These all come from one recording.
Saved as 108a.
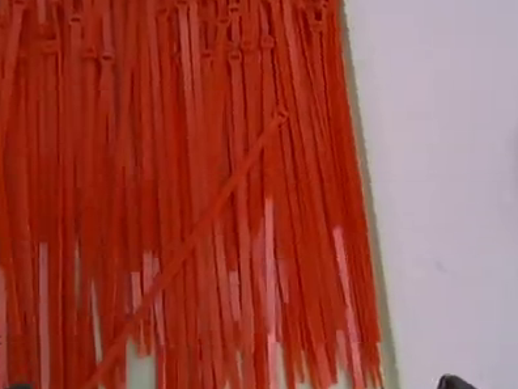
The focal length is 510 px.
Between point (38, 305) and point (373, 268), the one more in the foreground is point (38, 305).
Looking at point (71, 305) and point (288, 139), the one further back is point (288, 139).
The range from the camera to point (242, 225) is 32.5 cm.
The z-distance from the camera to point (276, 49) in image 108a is 36.0 cm.
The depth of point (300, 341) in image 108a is 32.1 cm.
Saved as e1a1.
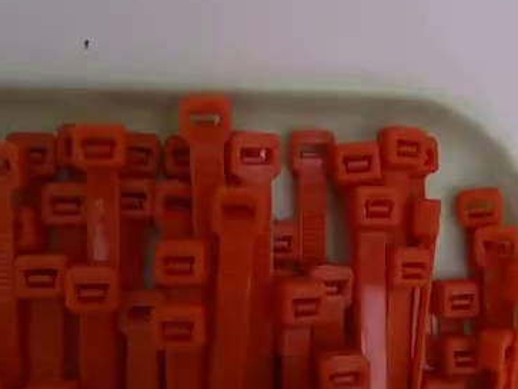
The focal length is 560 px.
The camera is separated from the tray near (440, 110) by 12.1 cm.
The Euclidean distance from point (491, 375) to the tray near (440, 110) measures 5.7 cm.
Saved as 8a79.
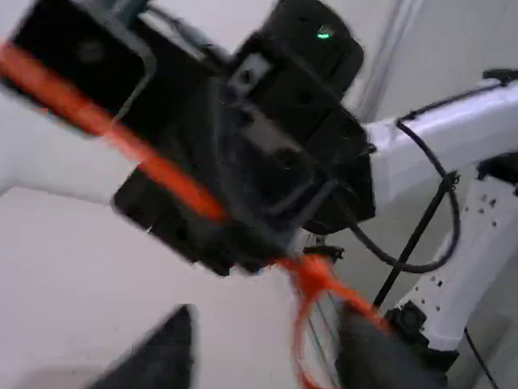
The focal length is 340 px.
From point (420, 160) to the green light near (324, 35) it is 13.2 cm.
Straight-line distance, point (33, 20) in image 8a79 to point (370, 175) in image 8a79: 21.8 cm.
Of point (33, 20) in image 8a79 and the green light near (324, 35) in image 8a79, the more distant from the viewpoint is the green light near (324, 35) in image 8a79.
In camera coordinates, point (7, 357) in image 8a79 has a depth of 42.8 cm.
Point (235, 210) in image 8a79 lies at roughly 7.4 cm from the camera.
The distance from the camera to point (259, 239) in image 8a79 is 7.4 cm.
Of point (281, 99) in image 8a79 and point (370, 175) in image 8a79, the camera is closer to point (281, 99) in image 8a79.
